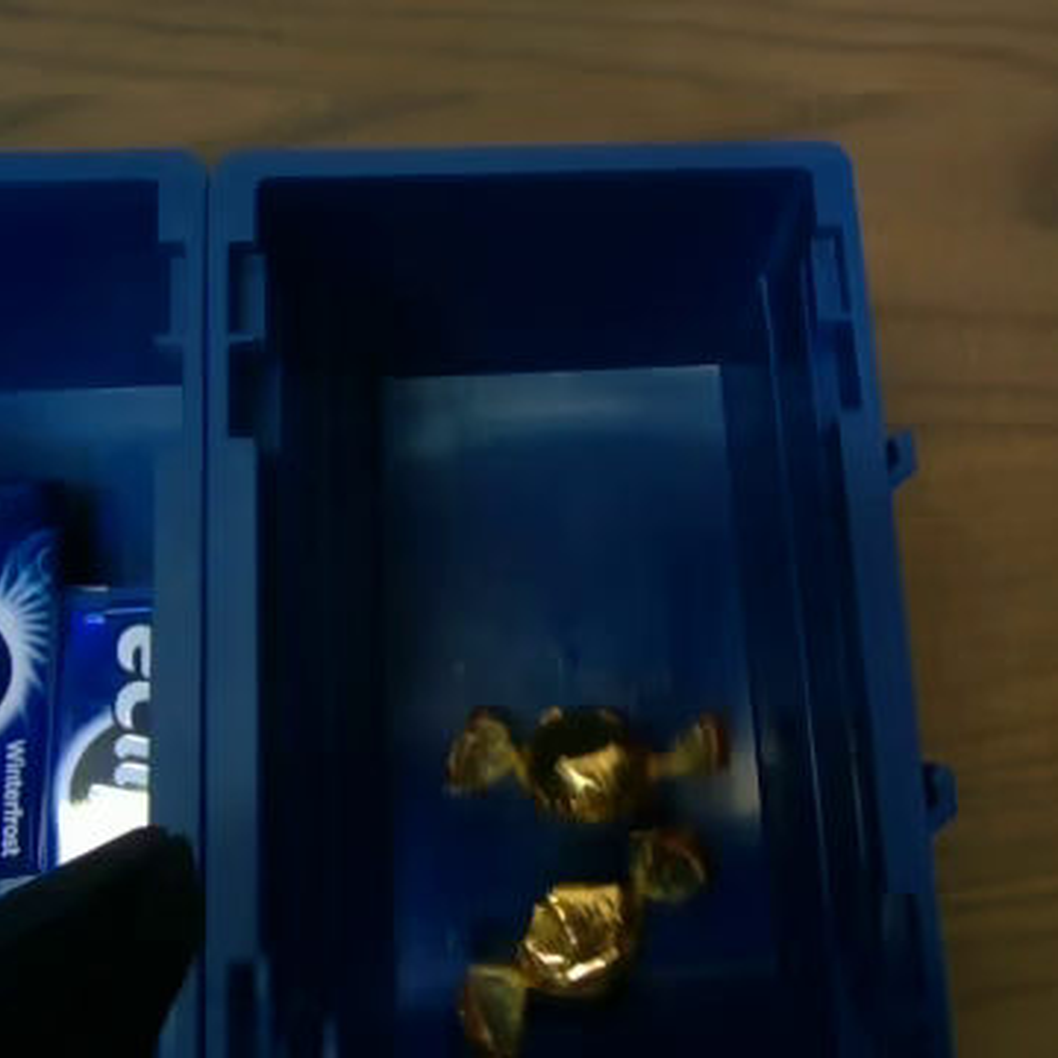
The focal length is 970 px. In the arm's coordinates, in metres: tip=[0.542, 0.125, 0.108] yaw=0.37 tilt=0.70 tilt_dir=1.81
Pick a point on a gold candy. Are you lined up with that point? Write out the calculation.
Gold candy: pixel (589, 768)
Going straight down, the gripper lands at: (619, 783)
Gap right in the picture ≈ -0.006 m
Gap up in the picture ≈ 0.003 m
Picture right, in the arm's axes = (cos(yaw), sin(yaw)) = (cos(0.37), sin(0.37)) = (0.932, 0.362)
Picture up, in the arm's axes = (-sin(yaw), cos(yaw)) = (-0.362, 0.932)
Move = gap right × picture right + gap up × picture up = -0.006 × (0.932, 0.362) + 0.003 × (-0.362, 0.932) = (-0.007, 0.001) m
Target = tip + move = (0.542, 0.125) + (-0.007, 0.001) = (0.535, 0.126) m
Distance to move = √((-0.007)² + 0.001²) = 0.007 m
Lined up (within 0.02 m)? 0.007 < 0.02, so yes
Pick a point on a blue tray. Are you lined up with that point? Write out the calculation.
Blue tray: pixel (495, 474)
Going straight down, the gripper lands at: (619, 783)
Gap right in the picture ≈ -0.030 m
Gap up in the picture ≈ 0.069 m
Picture right, in the arm's axes = (cos(yaw), sin(yaw)) = (cos(0.37), sin(0.37)) = (0.932, 0.362)
Picture up, in the arm's axes = (-sin(yaw), cos(yaw)) = (-0.362, 0.932)
Move = gap right × picture right + gap up × picture up = -0.030 × (0.932, 0.362) + 0.069 × (-0.362, 0.932) = (-0.053, 0.053) m
Target = tip + move = (0.542, 0.125) + (-0.053, 0.053) = (0.489, 0.178) m
Distance to move = √((-0.053)² + 0.053²) = 0.075 m
Lined up (within 0.02 m)? 0.075 ≥ 0.02, so no
